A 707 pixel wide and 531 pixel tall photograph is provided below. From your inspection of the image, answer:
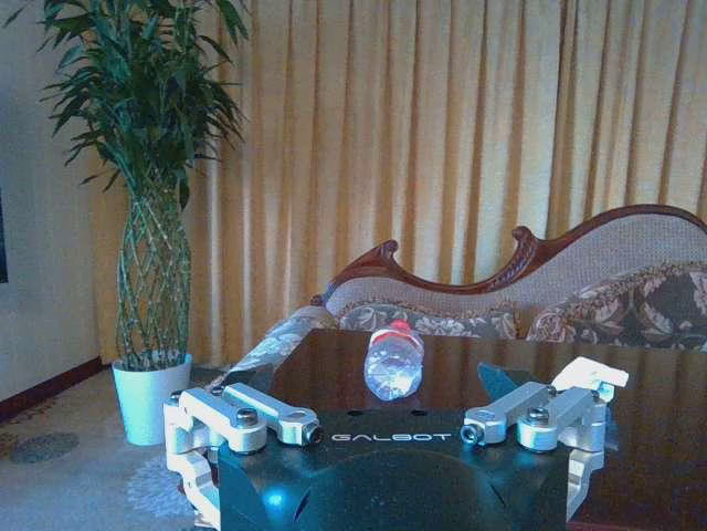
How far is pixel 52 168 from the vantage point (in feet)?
7.581

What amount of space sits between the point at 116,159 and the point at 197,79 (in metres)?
0.471

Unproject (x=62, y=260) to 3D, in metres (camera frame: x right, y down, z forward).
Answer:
(-1.629, -0.053, 2.404)

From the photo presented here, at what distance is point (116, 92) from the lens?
1651mm

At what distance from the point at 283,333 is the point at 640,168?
2.081m

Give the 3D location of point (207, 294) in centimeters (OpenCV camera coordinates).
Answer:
(-88.1, 14.7, 258.8)

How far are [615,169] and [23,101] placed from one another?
3.040 metres

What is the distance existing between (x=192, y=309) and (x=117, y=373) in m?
0.813

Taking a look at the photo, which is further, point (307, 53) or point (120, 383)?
point (307, 53)

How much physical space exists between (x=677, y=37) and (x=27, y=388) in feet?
12.340

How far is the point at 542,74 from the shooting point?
223.6 centimetres

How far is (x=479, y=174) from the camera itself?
235.7 cm

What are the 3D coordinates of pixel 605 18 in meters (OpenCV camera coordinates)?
(1.285, -1.290, 2.216)

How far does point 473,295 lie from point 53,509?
1741 mm

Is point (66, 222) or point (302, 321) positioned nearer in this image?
point (302, 321)

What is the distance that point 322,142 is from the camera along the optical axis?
242.4cm

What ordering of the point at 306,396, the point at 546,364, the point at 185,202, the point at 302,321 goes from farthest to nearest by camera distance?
1. the point at 185,202
2. the point at 302,321
3. the point at 546,364
4. the point at 306,396

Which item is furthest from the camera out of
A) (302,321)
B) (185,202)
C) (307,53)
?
(307,53)

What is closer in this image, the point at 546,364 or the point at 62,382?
the point at 546,364

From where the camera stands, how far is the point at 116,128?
1.722 metres

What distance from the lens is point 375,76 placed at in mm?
2348

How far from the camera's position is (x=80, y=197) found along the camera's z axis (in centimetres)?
250.5

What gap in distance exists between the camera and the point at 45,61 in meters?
2.240
